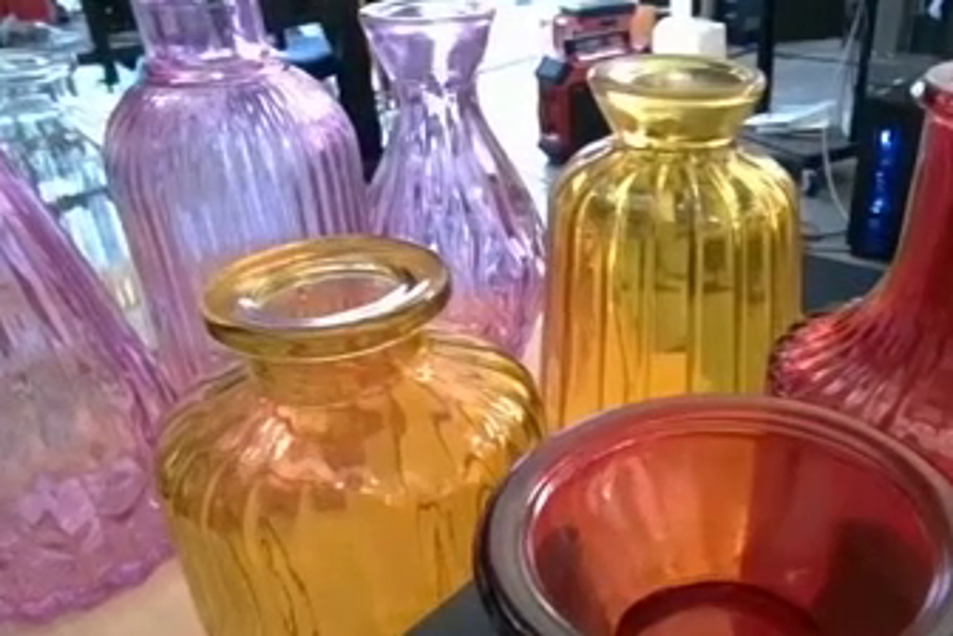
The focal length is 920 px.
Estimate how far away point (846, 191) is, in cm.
316.1
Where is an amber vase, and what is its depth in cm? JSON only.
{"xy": [336, 452], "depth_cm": 13.2}
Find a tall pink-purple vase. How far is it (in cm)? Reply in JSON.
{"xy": [449, 197], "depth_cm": 26.1}
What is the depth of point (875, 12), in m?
2.90
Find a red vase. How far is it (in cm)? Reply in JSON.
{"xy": [733, 566], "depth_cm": 9.7}
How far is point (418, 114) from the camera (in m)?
0.26
